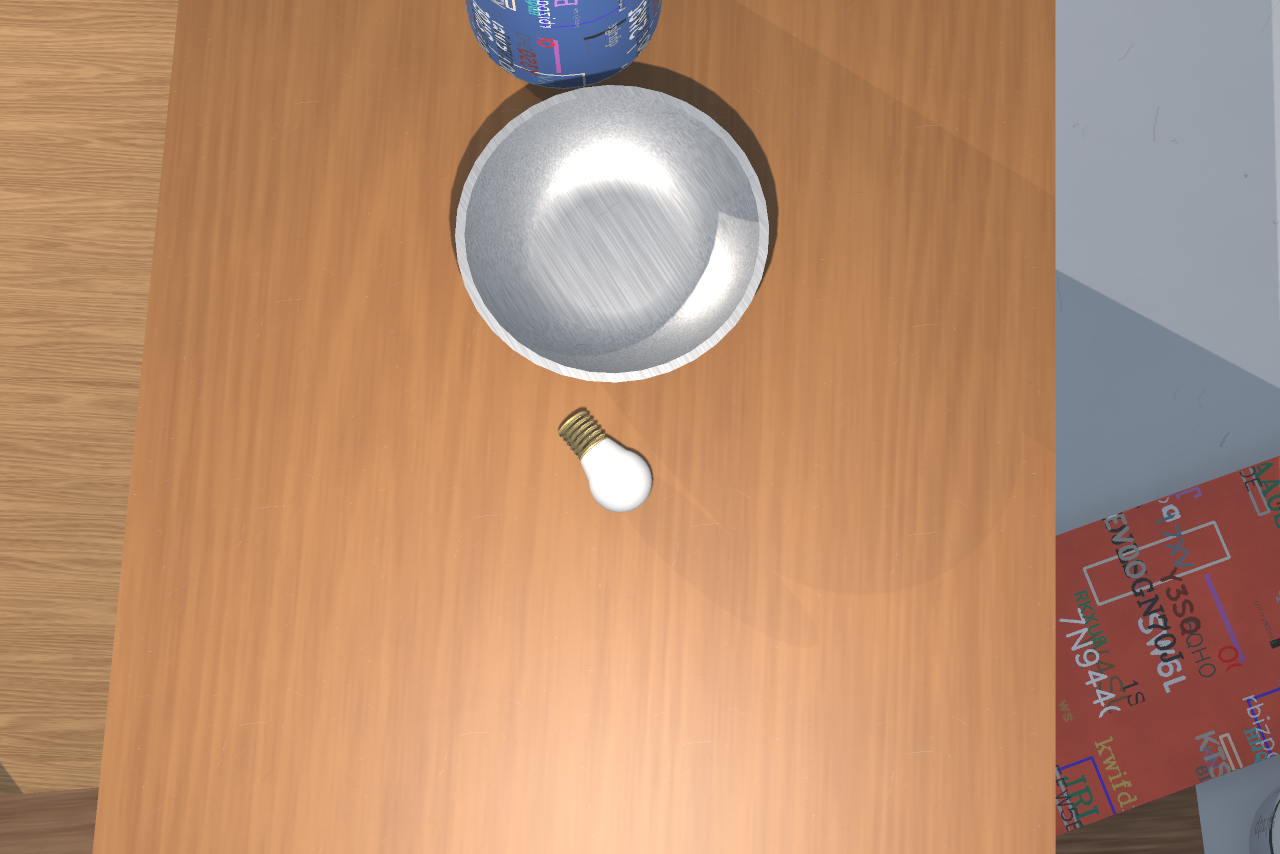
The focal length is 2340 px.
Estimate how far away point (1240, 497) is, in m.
1.15
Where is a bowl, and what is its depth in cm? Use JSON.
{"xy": [612, 233], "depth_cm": 77.0}
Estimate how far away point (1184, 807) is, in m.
1.12
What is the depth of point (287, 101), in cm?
78.7
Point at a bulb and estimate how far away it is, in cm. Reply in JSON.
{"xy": [607, 465], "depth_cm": 73.5}
